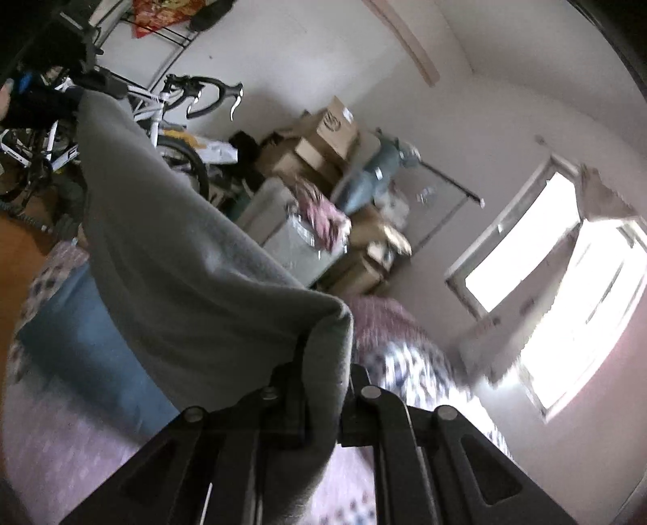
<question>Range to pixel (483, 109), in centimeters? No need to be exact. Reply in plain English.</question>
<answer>Looking through the camera, pixel (483, 109) is about 129 cm away.</answer>
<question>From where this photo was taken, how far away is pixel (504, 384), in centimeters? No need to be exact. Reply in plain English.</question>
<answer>Looking through the camera, pixel (504, 384) is about 86 cm away.</answer>
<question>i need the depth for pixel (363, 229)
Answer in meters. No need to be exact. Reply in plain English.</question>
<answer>From where the picture was taken, pixel (363, 229) is about 1.19 m away.</answer>
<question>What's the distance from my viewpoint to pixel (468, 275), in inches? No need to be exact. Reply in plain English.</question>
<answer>From where the picture was taken, pixel (468, 275) is about 47 in away.</answer>
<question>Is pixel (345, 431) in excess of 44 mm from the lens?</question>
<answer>yes</answer>
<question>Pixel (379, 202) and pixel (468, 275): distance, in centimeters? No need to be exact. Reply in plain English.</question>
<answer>As the crow flies, pixel (379, 202) to pixel (468, 275) is 66 cm.</answer>
